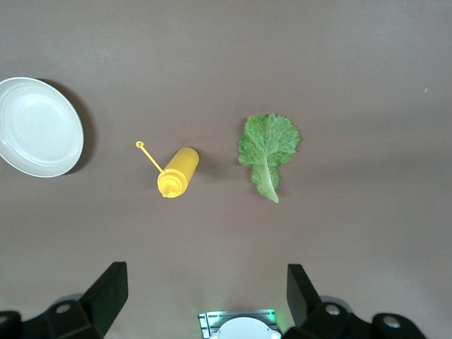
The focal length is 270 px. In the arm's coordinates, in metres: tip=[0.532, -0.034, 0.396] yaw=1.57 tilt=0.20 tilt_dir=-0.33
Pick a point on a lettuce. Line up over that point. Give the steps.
Lettuce: pixel (267, 150)
Going straight down, the gripper lands at: (233, 139)
Offset right in the image ≈ 0.065 m
Offset up in the image ≈ -0.017 m
Image right, in the arm's axes = (cos(yaw), sin(yaw)) = (cos(1.57), sin(1.57)) = (0.001, 1.000)
Image up, in the arm's axes = (-sin(yaw), cos(yaw)) = (-1.000, 0.001)
Move = offset right * image right + offset up * image up = 0.065 * (0.001, 1.000) + (-0.017) * (-1.000, 0.001) = (0.017, 0.065) m
New position = tip + move = (0.532, -0.034) + (0.017, 0.065) = (0.549, 0.031) m
Distance to move = sqrt(0.017^2 + 0.065^2) = 0.067 m
Lined up already (within 0.02 m)? 0.067 >= 0.02, so no
